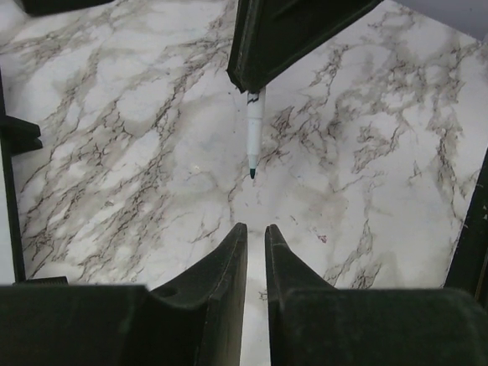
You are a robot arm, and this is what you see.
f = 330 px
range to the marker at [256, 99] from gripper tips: 7.5cm
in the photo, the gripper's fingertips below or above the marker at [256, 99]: below
